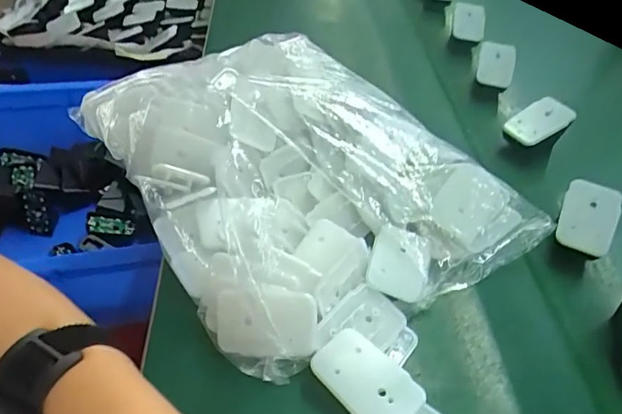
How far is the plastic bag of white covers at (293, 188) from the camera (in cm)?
39.4
